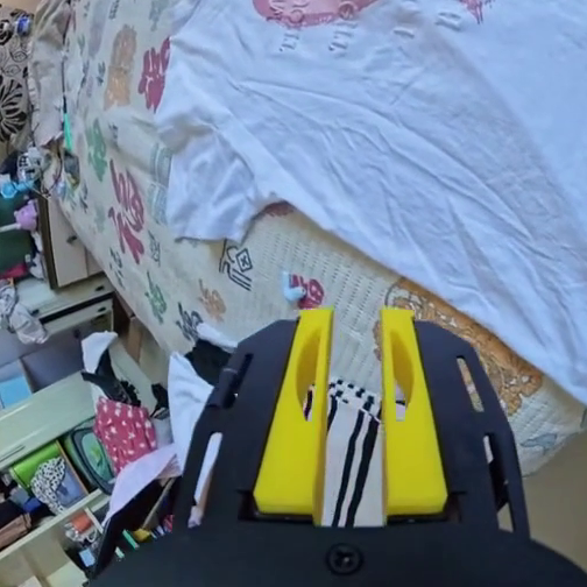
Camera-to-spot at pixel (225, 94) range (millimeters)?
325 mm
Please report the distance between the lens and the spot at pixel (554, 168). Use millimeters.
153 mm
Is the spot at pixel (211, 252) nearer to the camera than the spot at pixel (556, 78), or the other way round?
the spot at pixel (556, 78)
